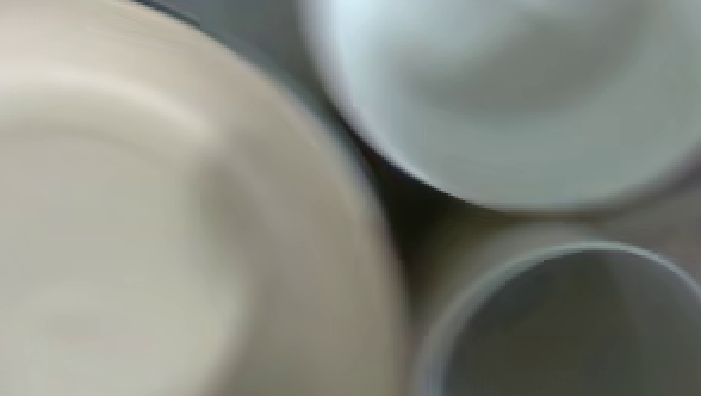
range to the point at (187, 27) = 0.189 m.
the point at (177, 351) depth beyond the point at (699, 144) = 0.051 m.
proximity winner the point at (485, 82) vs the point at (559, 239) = The point at (559, 239).
